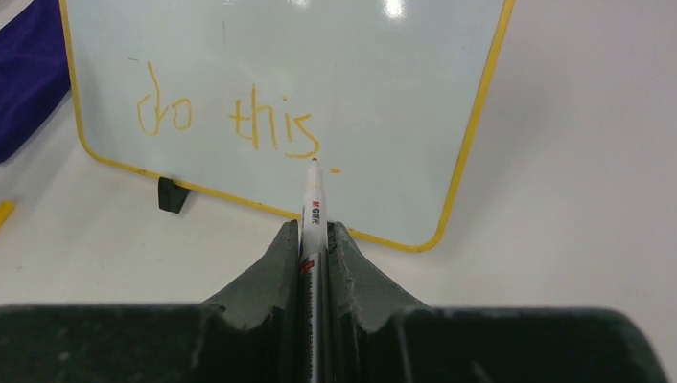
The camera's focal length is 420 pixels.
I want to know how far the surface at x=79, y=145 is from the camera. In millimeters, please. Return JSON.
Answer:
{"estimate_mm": 424}
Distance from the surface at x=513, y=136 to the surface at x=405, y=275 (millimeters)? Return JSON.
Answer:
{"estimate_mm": 190}
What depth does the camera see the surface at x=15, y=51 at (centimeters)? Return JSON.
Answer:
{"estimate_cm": 47.3}
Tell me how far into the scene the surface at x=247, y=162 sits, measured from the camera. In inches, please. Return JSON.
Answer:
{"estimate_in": 13.5}
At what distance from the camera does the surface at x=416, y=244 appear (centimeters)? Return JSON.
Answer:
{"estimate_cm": 33.6}
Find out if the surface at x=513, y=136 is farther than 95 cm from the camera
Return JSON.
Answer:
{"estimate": false}
